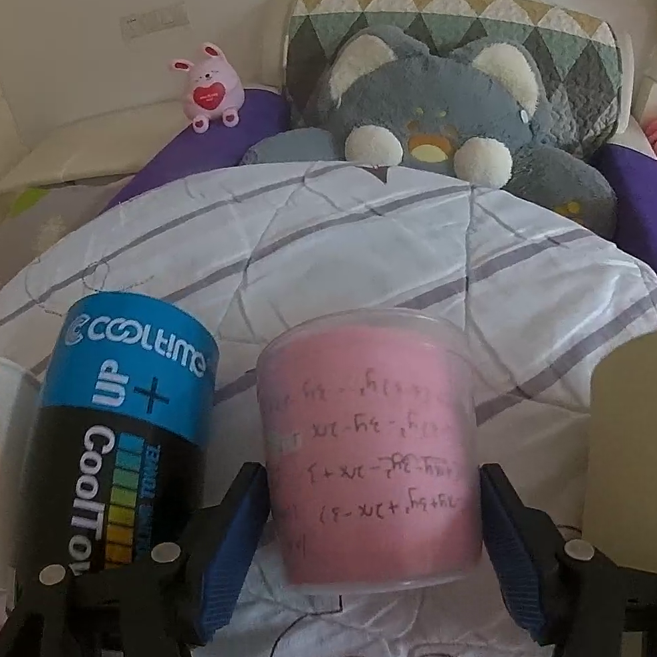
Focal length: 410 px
In this image, which is closer: the grey plush cat at [471, 113] or the dark can at [115, 460]?
[a] the dark can [b] the grey plush cat
Answer:
a
depth of the pink cup at [363, 397]
[a] 9.5cm [b] 17.8cm
Answer:
a
how far is it the dark can at [115, 460] to the pink cup at [363, 397]
[a] 11.0cm [b] 18.0cm [c] 4.1cm [d] 6.7cm
Answer:
d
Does the pink cup at [363, 397] surpass 3cm in width?
[a] No [b] Yes
Answer:
b
